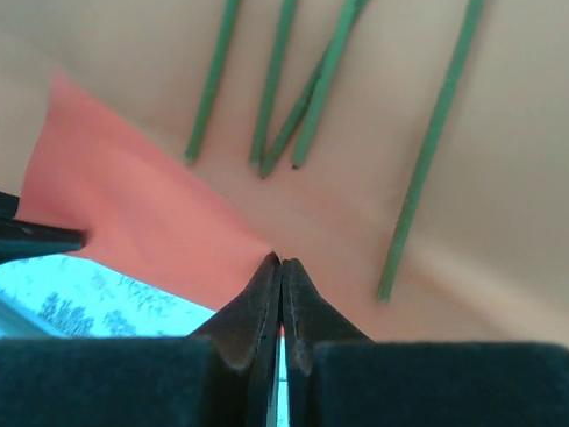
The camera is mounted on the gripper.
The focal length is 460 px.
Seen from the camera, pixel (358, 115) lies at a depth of 7 inches.
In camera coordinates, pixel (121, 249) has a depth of 8 inches.
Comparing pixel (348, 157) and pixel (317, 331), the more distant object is pixel (348, 157).
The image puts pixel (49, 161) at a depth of 7 inches.
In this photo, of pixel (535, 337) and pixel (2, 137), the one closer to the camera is pixel (535, 337).
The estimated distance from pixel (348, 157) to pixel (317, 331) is 5 inches.
